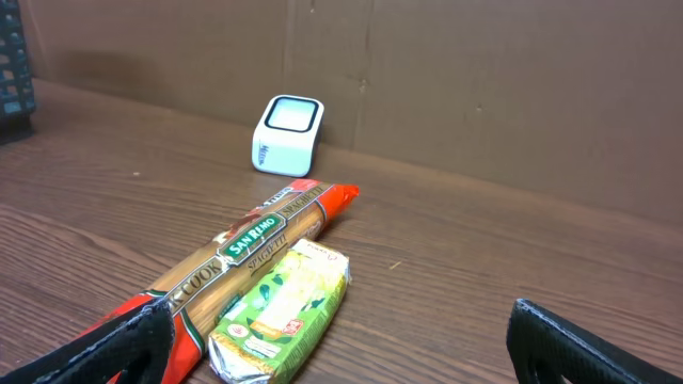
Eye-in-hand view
Q1. Range to the green snack packet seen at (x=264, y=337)? A rough figure will do.
A1. Depth: 24 cm.

Q2. Can you see if the green snack packet is left of the fingertips? (Y/N)
A2. Y

Q3. vertical offset of the green snack packet from the tool axis in the gripper's frame? A rough figure will do.
A3. Moving 12 cm down aligns it.

